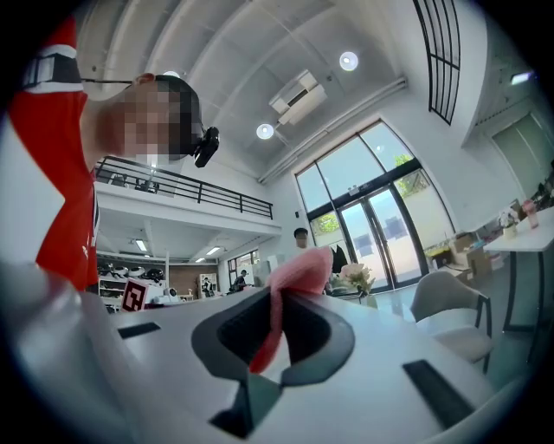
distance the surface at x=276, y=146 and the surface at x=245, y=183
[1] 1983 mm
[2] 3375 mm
[1]
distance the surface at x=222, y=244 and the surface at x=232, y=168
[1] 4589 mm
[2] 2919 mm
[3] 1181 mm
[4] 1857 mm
[2]
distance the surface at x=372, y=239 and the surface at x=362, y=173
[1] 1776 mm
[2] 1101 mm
[1]
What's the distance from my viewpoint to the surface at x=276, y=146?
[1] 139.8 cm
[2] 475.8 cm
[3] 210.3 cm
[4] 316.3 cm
[2]
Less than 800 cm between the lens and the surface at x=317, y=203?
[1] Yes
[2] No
[1]
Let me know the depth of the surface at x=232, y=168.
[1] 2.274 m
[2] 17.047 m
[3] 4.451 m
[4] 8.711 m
[3]
